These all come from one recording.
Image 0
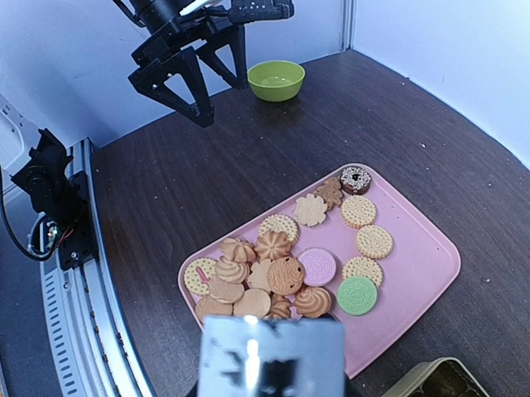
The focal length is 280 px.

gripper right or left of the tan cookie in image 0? left
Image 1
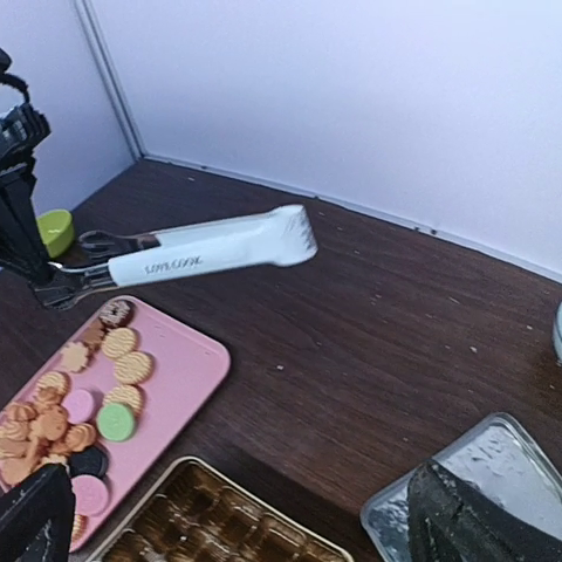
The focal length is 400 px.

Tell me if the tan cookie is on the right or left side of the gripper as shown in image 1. left
